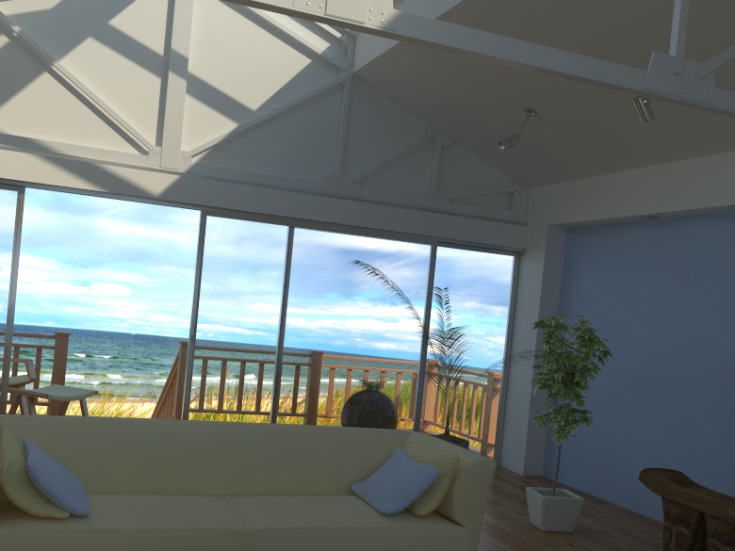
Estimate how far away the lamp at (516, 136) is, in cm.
612.8
